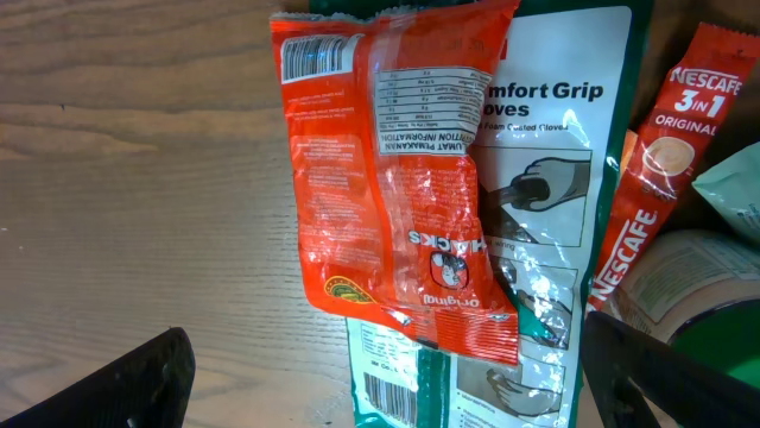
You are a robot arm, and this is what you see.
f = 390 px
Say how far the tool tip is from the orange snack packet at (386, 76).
Distance is 9.7 centimetres.

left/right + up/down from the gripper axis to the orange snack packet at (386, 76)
Move the gripper 0.3 centimetres right and 5.8 centimetres up.

